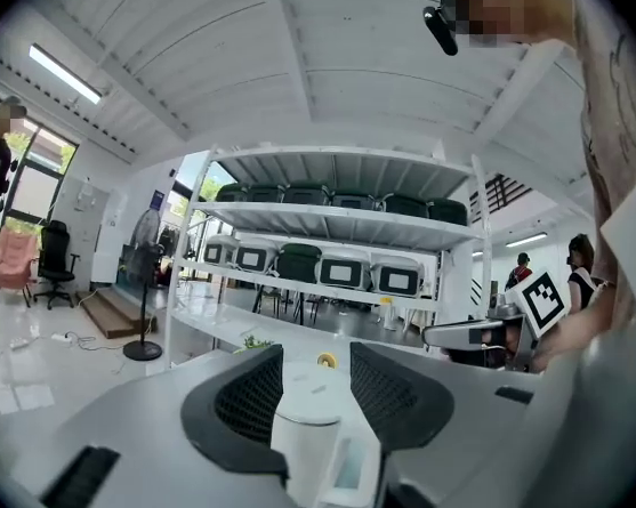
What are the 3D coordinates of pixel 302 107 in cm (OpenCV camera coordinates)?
(-15.9, -147.9, 143.6)

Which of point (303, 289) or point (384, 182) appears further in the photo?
point (384, 182)

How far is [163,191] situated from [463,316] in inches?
222.81

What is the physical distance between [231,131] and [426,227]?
248.9 cm

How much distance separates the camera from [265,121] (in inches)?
69.35

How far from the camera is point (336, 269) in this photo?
999 mm

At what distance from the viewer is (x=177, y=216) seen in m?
3.91

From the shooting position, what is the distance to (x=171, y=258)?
11.497ft

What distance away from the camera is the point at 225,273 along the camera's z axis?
96.7 cm

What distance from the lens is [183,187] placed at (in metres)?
3.94

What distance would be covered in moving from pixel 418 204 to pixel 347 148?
0.56 m

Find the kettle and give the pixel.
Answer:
(314,454)

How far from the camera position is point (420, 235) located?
1.01 meters

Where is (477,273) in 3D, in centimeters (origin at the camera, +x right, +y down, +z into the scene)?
(419.1, 49.1, 355.3)

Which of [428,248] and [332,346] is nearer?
[332,346]

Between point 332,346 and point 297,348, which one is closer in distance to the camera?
point 297,348

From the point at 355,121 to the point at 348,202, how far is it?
1.24 meters

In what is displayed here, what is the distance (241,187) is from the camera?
1206 mm
